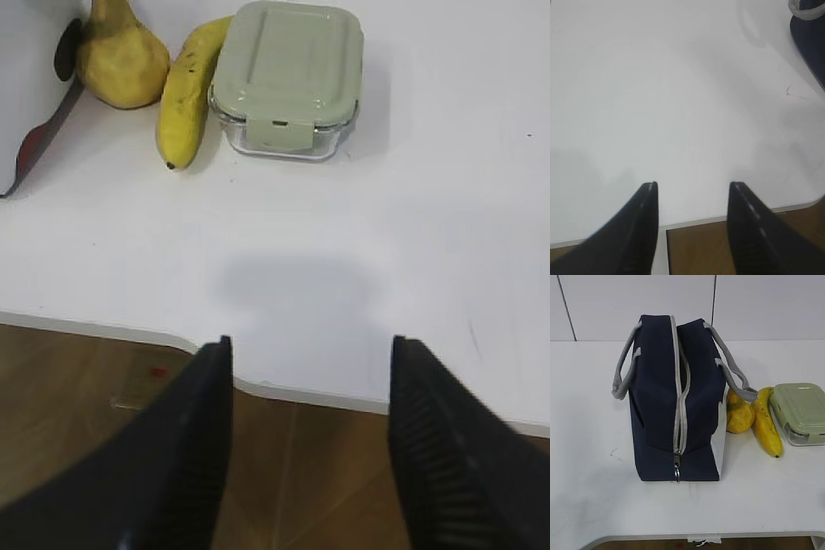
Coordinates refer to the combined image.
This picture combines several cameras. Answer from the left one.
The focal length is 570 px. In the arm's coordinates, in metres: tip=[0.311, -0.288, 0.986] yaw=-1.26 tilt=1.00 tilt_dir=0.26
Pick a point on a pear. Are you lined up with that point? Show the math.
Pear: at (122, 57)
Spot straight below the gripper: (277, 523)
Error right in the picture ~ -0.118 m
Error up in the picture ~ 0.309 m
Picture right, in the arm's axes = (cos(yaw), sin(yaw)) = (cos(-1.26), sin(-1.26)) = (0.306, -0.952)
Picture up, in the arm's axes = (-sin(yaw), cos(yaw)) = (0.952, 0.306)
Move = error right * picture right + error up * picture up = -0.118 * (0.306, -0.952) + 0.309 * (0.952, 0.306) = (0.258, 0.207) m
New position = tip + move = (0.311, -0.288) + (0.258, 0.207) = (0.569, -0.081) m
Distance to move = sqrt(0.258**2 + 0.207**2) = 0.331 m
Lined up (within 0.02 m)? 0.331 >= 0.02, so no
